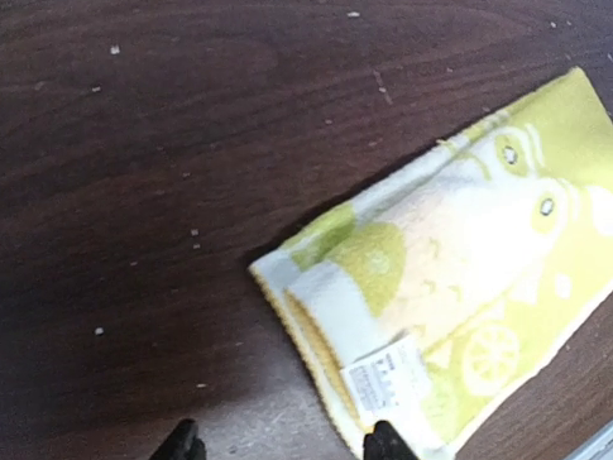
**Locate the white label near [388, 379] first; is the lemon towel near [480, 253] on its left or right side in the image?**
right

**in the picture, is the lemon towel near [480, 253] down or up relative to the white label near [388, 379]?**
up

**Does pushing the gripper 4 inches ahead make its fingertips overshoot the white label near [388, 379]? (yes/no)**
yes

